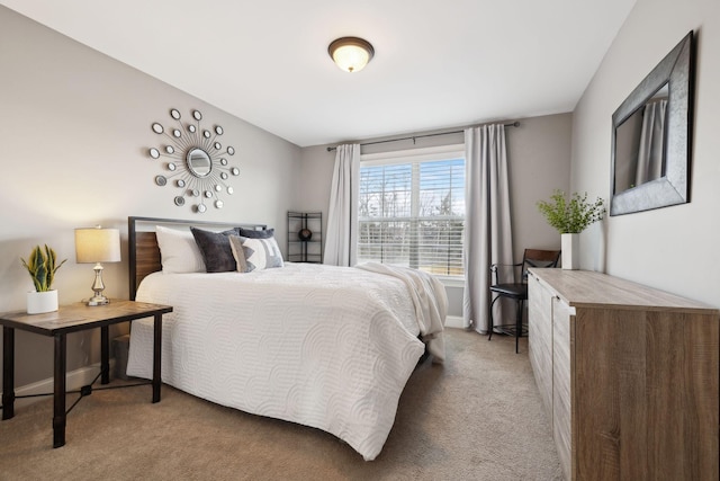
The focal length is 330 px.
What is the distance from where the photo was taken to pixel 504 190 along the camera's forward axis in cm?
373

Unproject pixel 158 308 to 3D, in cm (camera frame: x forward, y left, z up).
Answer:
(212, 131, -44)

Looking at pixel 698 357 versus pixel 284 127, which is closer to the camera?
pixel 698 357

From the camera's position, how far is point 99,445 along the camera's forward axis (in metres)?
1.66

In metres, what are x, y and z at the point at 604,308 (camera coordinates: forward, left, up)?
(1.19, -0.89, -0.25)

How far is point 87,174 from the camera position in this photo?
2418 mm

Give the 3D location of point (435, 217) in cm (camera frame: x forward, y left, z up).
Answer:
(422, -98, 29)

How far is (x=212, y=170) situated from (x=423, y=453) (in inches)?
124

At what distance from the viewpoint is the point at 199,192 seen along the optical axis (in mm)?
3312

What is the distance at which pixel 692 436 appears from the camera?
3.59ft

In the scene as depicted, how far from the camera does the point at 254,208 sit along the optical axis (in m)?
4.05

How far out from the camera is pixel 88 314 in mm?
1927

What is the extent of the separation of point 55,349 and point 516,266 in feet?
12.9

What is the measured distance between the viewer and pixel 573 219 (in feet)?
8.38

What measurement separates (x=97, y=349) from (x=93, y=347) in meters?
0.03

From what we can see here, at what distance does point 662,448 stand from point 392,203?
361cm

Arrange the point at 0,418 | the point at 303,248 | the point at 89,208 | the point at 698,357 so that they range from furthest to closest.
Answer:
the point at 303,248 > the point at 89,208 > the point at 0,418 > the point at 698,357

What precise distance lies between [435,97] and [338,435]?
2993 mm

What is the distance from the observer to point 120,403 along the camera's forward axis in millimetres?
2084

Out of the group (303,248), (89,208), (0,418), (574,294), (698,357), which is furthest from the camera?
(303,248)

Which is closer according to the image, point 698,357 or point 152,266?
point 698,357

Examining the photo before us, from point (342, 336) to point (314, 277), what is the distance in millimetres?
782

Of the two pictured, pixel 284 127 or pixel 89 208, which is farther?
pixel 284 127
